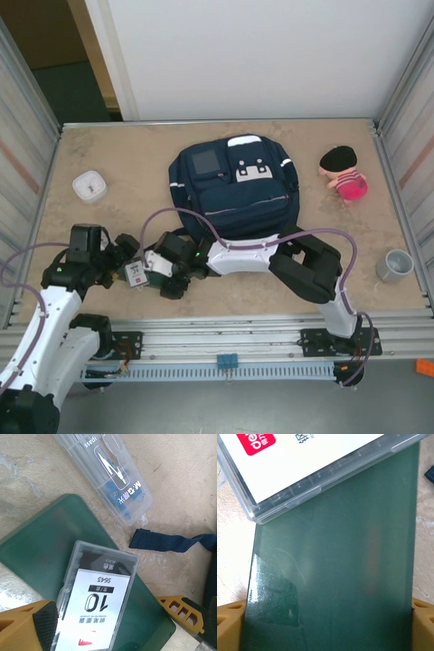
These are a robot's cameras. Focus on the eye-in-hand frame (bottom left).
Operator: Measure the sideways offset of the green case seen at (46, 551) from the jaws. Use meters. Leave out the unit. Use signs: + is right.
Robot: -0.061
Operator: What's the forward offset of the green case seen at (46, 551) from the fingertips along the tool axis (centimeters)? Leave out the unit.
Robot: 4.1
